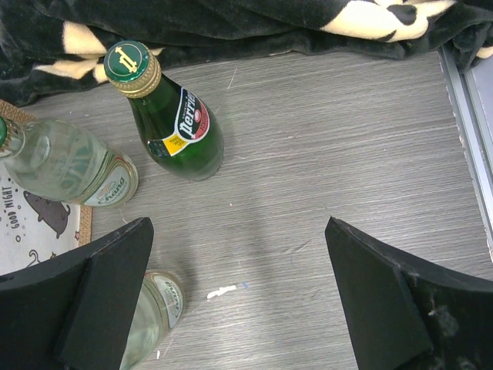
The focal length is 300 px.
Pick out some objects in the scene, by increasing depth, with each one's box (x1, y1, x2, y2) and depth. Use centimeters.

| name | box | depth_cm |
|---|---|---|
| clear glass bottle | [0, 117, 139, 207] | 21.4 |
| green glass bottle | [104, 41, 223, 180] | 21.6 |
| clear glass bottle | [120, 270, 185, 370] | 23.4 |
| black patterned blanket | [0, 0, 493, 106] | 32.3 |

